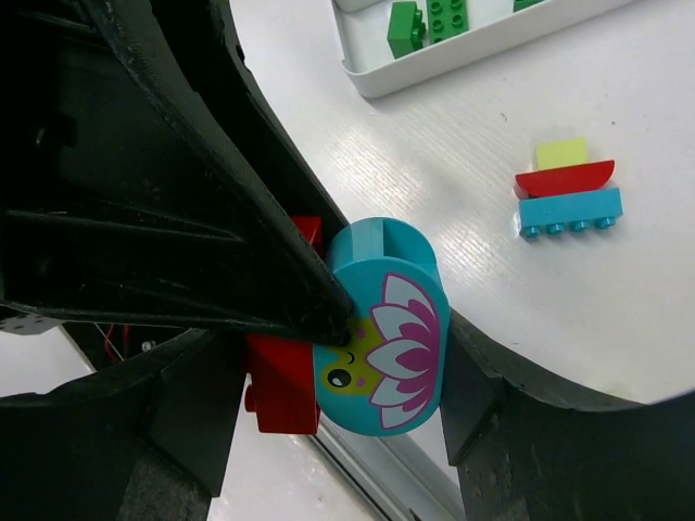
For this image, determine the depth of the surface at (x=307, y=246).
About 104 mm.

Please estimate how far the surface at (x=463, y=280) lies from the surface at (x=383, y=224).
About 215 mm.

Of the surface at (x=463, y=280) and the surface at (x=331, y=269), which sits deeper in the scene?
The surface at (x=463, y=280).

